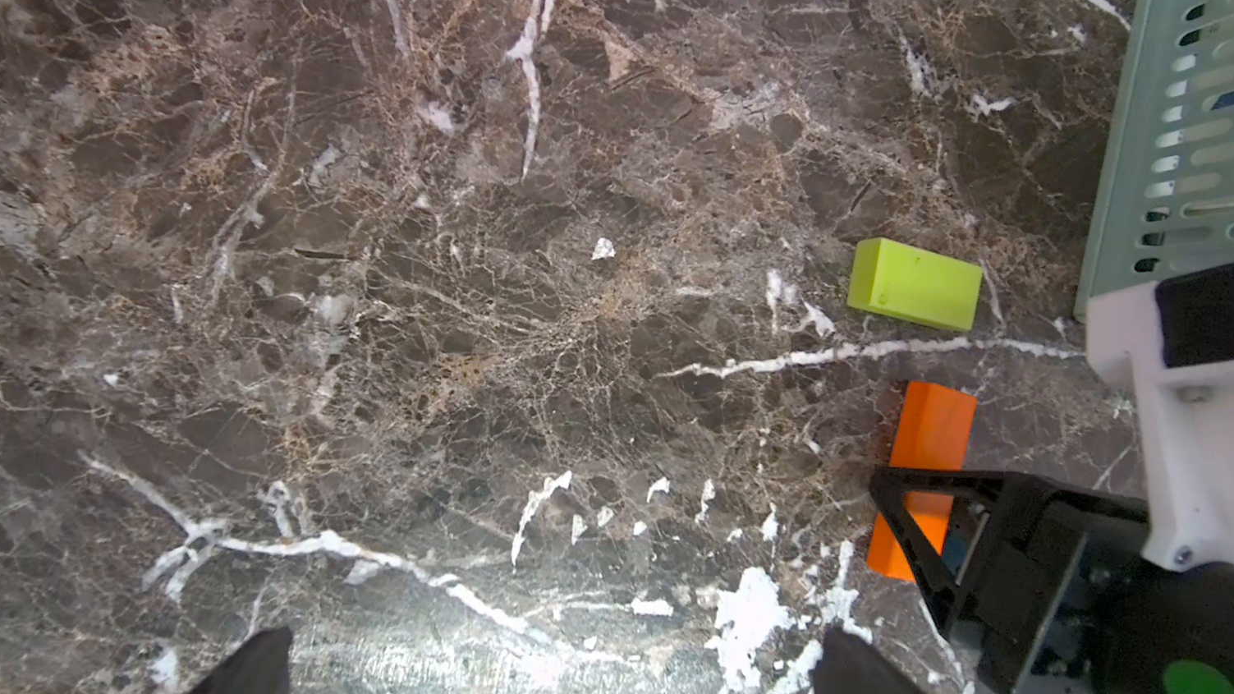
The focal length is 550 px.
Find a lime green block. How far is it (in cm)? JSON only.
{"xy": [914, 285], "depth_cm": 25.7}
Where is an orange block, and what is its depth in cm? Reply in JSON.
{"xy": [936, 411], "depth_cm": 26.3}
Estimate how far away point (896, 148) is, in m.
0.27
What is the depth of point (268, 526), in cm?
21.0
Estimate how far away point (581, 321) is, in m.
0.23
